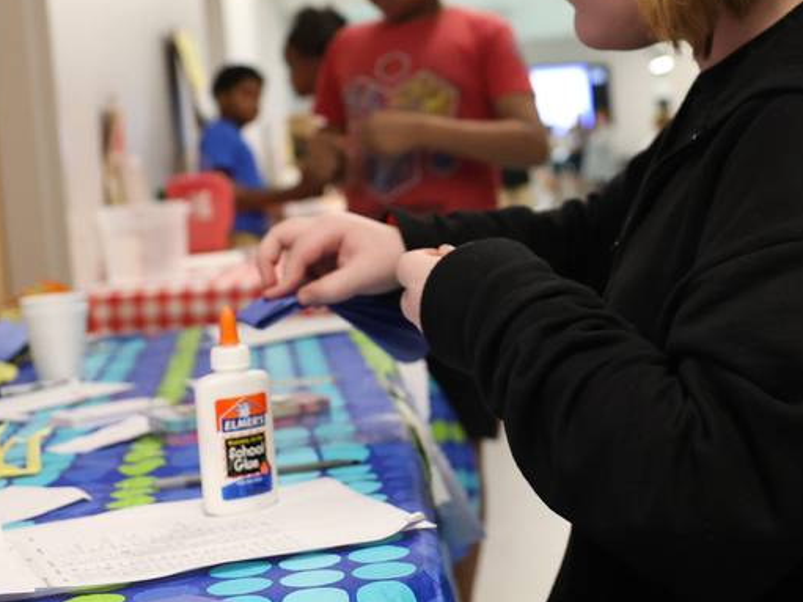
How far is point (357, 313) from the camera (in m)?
1.152
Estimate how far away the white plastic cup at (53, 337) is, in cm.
172.9
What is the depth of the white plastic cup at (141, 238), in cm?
280.7
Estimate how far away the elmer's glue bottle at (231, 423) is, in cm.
100.3
